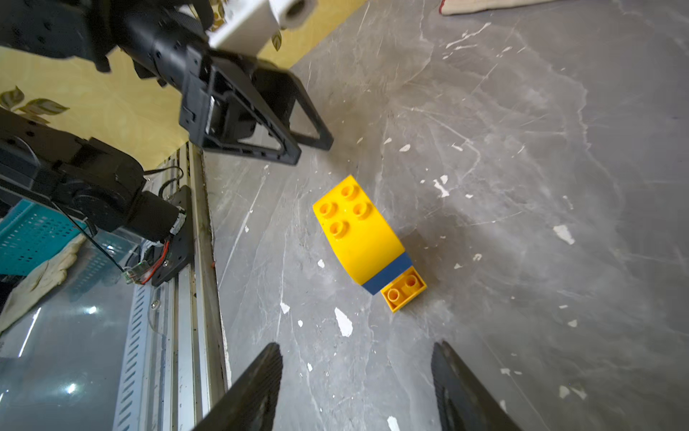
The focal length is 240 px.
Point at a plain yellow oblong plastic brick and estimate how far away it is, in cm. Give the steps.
Position in the image: (367, 246)
Endpoints: (327, 193), (382, 268)
Span in the image = √((382 - 327)² + (268 - 193)²) = 93 px
Actual span ≈ 5.6 cm
Distance from the camera = focal length · actual span / span in the image = 240 · 5.6 / 93 = 14.5 cm
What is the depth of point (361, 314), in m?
0.211
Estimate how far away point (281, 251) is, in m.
0.288
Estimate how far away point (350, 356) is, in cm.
19.8
